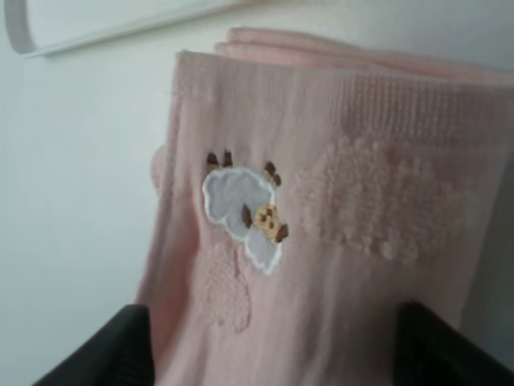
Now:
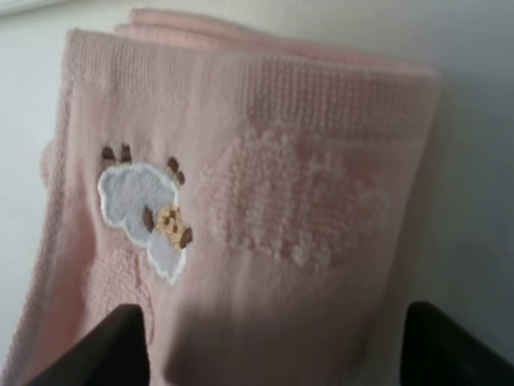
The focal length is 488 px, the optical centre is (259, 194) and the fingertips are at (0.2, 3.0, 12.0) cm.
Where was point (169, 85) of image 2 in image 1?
[267, 99]
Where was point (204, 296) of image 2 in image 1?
[298, 286]
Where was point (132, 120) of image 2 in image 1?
[234, 129]
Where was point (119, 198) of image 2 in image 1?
[221, 198]
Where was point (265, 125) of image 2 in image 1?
[357, 134]
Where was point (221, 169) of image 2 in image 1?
[316, 172]
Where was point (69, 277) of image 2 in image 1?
[176, 266]
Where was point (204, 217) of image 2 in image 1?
[299, 215]
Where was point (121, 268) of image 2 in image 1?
[222, 259]
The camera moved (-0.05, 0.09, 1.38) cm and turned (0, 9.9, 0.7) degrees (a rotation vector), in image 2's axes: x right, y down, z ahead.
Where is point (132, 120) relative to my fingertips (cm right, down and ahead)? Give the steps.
Match in image 1: (234, 129)
Lens distortion: small, but the point shifts too little to triangulate reliably
Depth ≈ 12.8 cm
Right of the camera = (x − centre x) × depth ÷ focal length = (132 − 259) × 12.8 ÷ 488 = -3.3 cm
Down from the camera = (y − centre y) × depth ÷ focal length = (120 − 194) × 12.8 ÷ 488 = -1.9 cm
Offset = (right, down, depth) − fingertips = (-3.3, -1.9, 12.8) − (0.2, 3.0, 12.0) = (-3.5, -4.9, 0.8) cm
If I closed now, would that point be between the fingertips? no
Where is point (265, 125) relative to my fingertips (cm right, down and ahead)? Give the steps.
Match in image 1: (357, 134)
Lens distortion: small
With the camera's turn undone = (357, 134) rotated by (0, -9.9, -0.7) degrees = (271, 134)
Disparity in y = 134 − 125 = 9 px, too small to triangulate
Depth ≈ 10.1 cm
Right of the camera = (x − centre x) × depth ÷ focal length = (265 − 259) × 10.1 ÷ 488 = 0.1 cm
Down from the camera = (y − centre y) × depth ÷ focal length = (125 − 194) × 10.1 ÷ 488 = -1.4 cm
Offset = (right, down, depth) − fingertips = (0.1, -1.4, 10.1) − (0.2, 3.0, 12.0) = (-0.1, -4.4, -1.9) cm
If I closed now, would that point be between the fingertips? no
